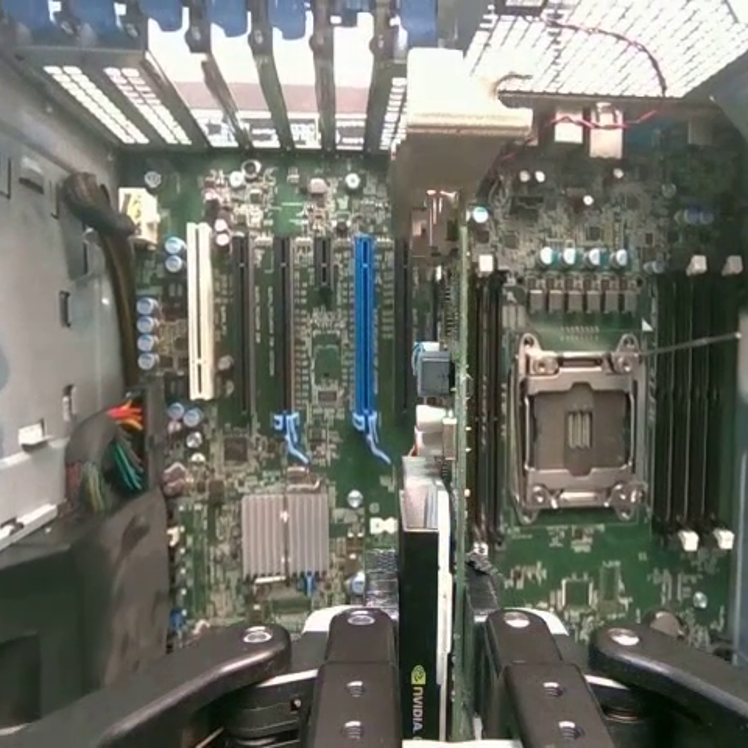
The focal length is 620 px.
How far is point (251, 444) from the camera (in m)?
0.318
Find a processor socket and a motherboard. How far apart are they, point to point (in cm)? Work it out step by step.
Processor socket: pixel (578, 409), depth ≈ 33.0 cm
Motherboard: pixel (292, 320), depth ≈ 31.5 cm
Gap across the image ≈ 15.9 cm
Depth gap = 33.0 - 31.5 = 1.5 cm
Straight-line distance = √(gap across the image² + depth gap²) = √(15.9² + 1.5²) = 16.0 cm
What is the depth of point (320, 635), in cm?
10.9
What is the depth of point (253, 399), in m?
0.315
